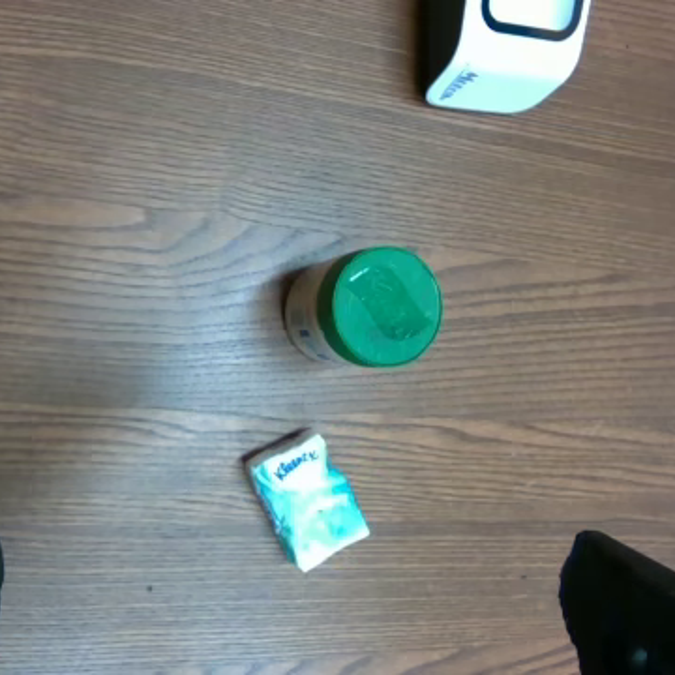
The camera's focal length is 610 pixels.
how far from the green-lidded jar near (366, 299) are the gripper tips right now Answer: about 23.7 cm
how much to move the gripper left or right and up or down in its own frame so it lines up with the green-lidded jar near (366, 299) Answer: right by 4.9 cm, then down by 5.0 cm
